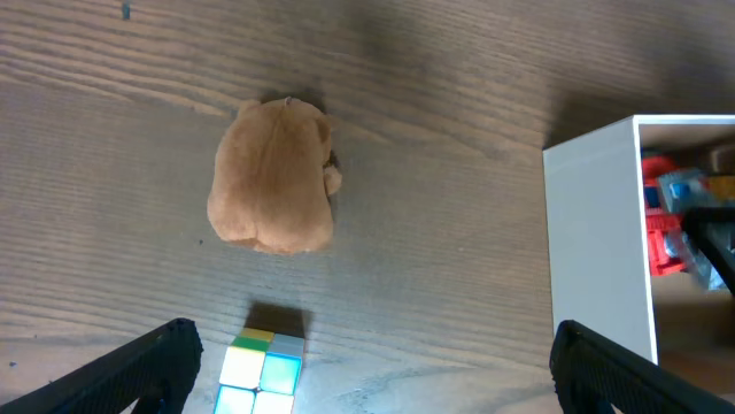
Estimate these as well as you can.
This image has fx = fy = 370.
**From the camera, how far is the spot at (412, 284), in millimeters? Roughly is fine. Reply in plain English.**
It's 317 millimeters away.

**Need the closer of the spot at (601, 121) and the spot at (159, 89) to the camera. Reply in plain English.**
The spot at (159, 89) is nearer.

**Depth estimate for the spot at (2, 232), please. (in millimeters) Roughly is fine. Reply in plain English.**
The depth is 279 millimeters.

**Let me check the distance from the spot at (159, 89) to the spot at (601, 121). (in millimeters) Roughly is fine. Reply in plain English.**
Straight line: 393 millimeters.

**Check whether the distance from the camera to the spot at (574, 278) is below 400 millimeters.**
Yes

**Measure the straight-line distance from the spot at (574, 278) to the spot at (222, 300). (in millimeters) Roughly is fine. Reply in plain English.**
roughly 284 millimeters

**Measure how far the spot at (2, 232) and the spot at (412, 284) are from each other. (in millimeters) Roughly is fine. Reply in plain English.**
Somewhere around 319 millimeters.

